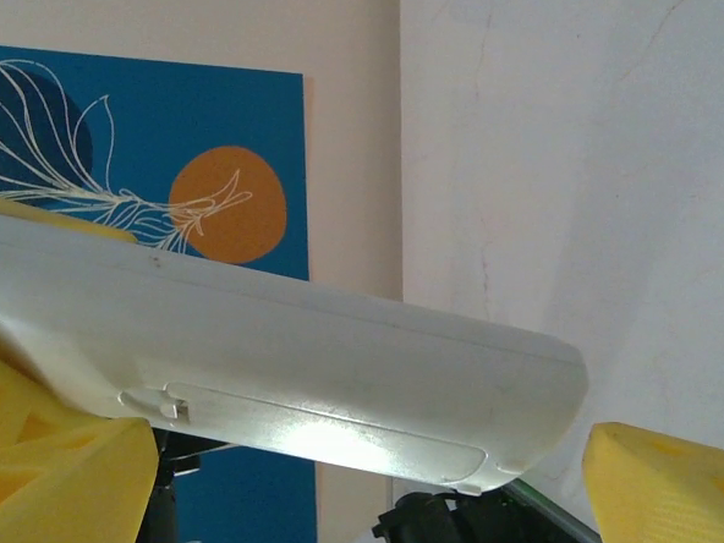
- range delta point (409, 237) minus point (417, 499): 0.232 m
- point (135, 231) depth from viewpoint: 0.620 m
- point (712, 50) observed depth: 0.300 m
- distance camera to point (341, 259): 0.733 m
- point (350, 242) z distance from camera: 0.736 m
